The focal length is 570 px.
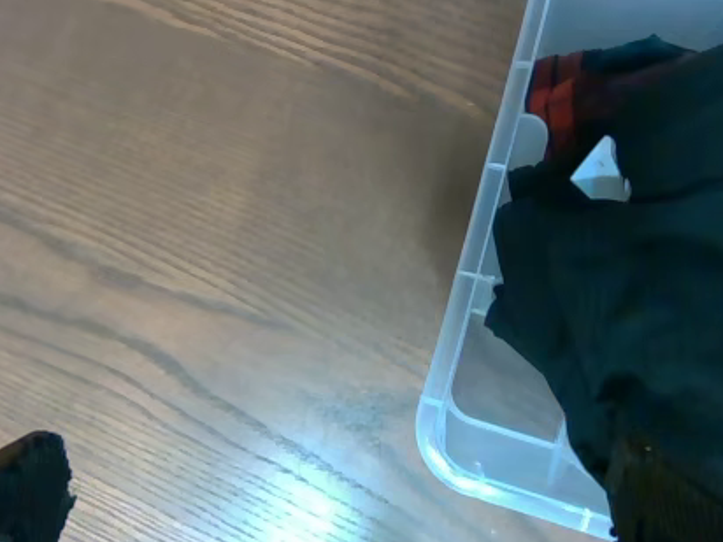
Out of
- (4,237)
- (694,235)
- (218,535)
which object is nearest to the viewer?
(694,235)

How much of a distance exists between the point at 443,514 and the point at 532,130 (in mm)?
238

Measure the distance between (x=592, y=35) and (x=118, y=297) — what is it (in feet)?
1.142

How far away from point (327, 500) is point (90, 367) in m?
0.191

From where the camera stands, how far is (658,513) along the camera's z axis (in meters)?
0.086

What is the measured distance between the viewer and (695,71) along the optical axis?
0.244 m

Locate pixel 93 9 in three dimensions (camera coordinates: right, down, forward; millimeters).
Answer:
(-216, -211, 441)

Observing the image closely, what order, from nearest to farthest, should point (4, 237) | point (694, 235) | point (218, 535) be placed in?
point (694, 235) → point (218, 535) → point (4, 237)

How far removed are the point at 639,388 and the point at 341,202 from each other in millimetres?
226

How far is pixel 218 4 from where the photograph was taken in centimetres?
43.1

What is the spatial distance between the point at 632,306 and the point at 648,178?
5.4 centimetres

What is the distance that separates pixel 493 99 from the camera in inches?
15.79

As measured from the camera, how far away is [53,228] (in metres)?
0.415

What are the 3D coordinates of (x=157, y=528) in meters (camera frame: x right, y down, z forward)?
(-0.138, 0.173, 0.376)

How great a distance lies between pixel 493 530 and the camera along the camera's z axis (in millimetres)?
359

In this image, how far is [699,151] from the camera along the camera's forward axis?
0.238 meters

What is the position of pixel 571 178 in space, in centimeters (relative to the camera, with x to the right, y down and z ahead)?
(9.2, -4.1, 25.6)

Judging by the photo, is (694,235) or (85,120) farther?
(85,120)

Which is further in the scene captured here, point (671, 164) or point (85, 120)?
point (85, 120)

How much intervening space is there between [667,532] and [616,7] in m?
0.300

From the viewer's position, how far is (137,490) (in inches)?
14.99

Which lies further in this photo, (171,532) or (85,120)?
(85,120)

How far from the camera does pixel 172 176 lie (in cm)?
41.3
